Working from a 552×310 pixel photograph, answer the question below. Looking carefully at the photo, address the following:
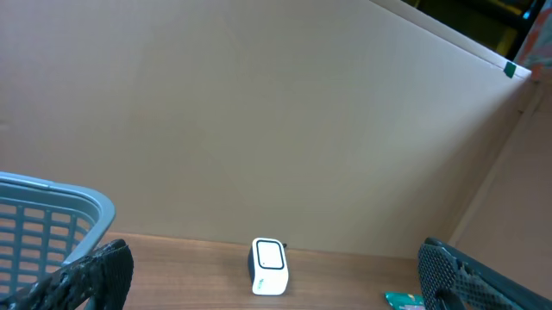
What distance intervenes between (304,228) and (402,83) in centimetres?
51.9

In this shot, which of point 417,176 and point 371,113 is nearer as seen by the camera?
point 371,113

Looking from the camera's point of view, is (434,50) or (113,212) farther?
(434,50)

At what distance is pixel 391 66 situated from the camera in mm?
751

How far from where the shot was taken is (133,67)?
0.608 m

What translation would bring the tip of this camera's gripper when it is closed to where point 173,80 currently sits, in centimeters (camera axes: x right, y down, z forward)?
(-23.4, -20.5, 54.2)

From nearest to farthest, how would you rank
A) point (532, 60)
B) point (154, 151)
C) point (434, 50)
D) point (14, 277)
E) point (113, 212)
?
point (113, 212) → point (14, 277) → point (154, 151) → point (434, 50) → point (532, 60)

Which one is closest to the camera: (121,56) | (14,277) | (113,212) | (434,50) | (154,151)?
(113,212)

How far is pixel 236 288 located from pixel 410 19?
0.814 meters

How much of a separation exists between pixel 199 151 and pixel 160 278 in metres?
0.315

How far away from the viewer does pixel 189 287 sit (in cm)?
65.0

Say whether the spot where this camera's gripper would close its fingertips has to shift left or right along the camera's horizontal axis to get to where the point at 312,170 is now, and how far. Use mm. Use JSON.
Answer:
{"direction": "right", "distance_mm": 105}

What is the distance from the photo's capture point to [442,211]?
3.309 ft

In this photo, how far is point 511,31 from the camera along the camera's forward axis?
2380 mm

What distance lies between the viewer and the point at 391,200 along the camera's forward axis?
0.928 meters

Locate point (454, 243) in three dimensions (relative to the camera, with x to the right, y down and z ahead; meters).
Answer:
(0.676, 0.335, 1.056)

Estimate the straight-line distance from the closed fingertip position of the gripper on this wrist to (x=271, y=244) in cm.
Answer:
69.1

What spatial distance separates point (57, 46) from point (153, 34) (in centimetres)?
18.9

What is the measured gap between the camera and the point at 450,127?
87.7 centimetres

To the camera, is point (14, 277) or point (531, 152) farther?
point (531, 152)

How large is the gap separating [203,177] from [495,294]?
2.373 ft

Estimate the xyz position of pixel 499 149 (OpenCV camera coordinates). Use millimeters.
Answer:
(776, -21, 962)

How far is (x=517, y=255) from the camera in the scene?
0.858 m

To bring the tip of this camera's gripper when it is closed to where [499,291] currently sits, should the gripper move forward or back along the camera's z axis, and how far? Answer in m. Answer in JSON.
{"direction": "back", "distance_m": 0.032}

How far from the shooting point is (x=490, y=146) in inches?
37.34

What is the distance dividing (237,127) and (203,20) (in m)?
0.257

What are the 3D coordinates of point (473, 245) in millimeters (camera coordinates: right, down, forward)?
(705, 323, 989)
